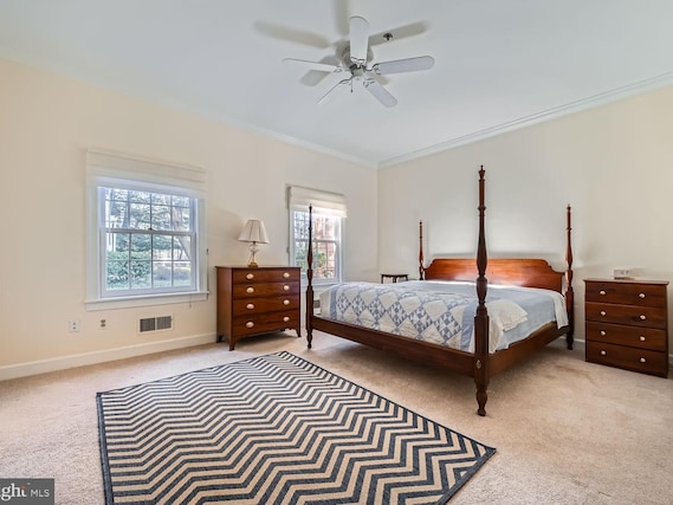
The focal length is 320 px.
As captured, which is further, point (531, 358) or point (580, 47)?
point (531, 358)

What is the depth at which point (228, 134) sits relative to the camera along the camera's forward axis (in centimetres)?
417

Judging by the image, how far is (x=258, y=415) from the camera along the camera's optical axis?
2.15 m

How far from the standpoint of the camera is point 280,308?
407 cm

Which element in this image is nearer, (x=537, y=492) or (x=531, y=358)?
(x=537, y=492)

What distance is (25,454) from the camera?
1.76 meters

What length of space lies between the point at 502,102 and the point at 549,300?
226 cm

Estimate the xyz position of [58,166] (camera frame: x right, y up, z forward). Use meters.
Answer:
(-2.59, 0.81, 3.09)

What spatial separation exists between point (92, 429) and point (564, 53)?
448cm

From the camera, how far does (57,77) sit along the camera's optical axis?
3084 mm

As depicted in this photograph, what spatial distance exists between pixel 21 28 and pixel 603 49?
4691mm

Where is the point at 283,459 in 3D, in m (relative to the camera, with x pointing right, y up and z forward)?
(-0.28, -1.09, 1.68)

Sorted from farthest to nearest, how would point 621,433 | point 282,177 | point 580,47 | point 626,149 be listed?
point 282,177 → point 626,149 → point 580,47 → point 621,433

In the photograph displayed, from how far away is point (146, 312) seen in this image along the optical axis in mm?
3553

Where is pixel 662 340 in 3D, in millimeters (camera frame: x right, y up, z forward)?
(2832, -758, 2603)

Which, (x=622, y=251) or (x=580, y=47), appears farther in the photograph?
(x=622, y=251)

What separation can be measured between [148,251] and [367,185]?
3.67 m

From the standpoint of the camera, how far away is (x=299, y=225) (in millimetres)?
4943

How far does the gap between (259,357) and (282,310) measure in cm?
79

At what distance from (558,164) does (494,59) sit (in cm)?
175

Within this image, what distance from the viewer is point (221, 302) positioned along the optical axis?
12.9 feet

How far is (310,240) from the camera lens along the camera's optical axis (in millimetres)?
3761

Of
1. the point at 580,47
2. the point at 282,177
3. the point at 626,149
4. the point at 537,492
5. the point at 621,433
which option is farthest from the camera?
the point at 282,177
